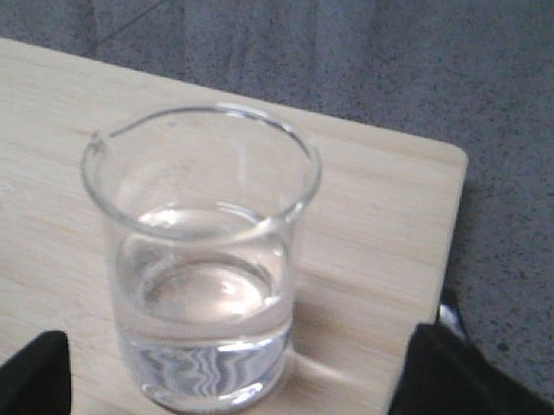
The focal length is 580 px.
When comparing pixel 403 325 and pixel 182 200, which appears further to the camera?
pixel 403 325

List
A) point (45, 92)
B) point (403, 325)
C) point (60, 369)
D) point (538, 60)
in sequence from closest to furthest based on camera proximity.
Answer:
point (60, 369) < point (403, 325) < point (45, 92) < point (538, 60)

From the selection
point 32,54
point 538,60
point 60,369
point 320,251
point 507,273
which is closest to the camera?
point 60,369

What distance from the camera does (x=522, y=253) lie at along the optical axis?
0.22 meters

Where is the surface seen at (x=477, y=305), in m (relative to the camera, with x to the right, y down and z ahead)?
(0.066, 0.033, 0.196)

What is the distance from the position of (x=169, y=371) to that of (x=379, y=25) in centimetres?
31.5

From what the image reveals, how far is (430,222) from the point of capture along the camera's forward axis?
0.20 m

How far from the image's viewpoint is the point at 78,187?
202 mm

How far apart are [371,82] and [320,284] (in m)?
0.18

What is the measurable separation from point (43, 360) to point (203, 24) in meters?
0.31

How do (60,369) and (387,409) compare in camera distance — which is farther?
(387,409)

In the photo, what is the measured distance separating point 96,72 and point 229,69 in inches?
3.14

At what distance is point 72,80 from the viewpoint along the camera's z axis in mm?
264

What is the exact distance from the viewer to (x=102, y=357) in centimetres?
14.6

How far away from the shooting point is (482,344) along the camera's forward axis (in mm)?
183

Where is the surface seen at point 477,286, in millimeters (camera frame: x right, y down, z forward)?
(69, 27, 204)

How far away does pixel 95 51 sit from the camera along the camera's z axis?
331mm

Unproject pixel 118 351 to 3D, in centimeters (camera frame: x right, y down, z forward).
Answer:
(-4.1, 3.7, 14.8)

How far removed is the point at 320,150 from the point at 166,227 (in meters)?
0.12

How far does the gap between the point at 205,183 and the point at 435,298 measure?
7.9cm

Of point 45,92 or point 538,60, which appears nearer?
point 45,92

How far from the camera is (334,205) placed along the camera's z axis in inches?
8.06

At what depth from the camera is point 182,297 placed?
12.9 centimetres
